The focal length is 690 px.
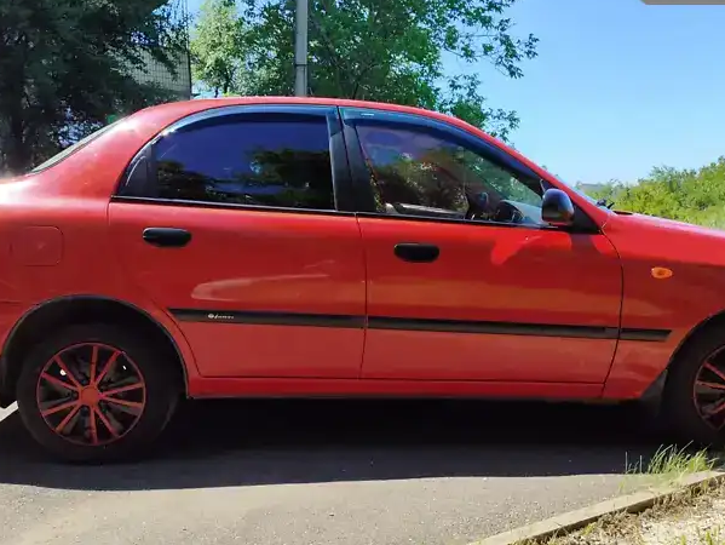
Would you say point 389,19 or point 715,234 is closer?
point 715,234

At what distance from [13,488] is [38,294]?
89 centimetres

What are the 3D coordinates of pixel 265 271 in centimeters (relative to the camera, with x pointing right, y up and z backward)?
(-46, 0, -333)

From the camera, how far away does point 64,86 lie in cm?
1511

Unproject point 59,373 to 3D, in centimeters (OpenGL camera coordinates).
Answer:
(-145, -49, -336)

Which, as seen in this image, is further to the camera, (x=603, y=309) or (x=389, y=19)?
(x=389, y=19)

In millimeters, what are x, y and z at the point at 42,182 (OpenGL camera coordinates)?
(-1531, 431, -3384)

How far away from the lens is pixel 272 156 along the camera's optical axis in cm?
350

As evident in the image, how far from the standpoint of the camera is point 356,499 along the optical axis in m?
3.09

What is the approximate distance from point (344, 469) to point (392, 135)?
171cm

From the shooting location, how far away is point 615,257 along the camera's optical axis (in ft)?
11.3

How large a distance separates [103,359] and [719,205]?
46.7ft

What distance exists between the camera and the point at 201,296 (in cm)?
332

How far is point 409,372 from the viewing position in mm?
3449

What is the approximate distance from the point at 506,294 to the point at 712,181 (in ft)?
51.6

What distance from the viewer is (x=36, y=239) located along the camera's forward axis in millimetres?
3284

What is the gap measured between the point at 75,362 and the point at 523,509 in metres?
2.20

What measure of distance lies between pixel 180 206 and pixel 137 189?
228 mm

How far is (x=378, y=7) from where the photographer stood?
15.0m

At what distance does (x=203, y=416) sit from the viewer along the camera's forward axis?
418 cm
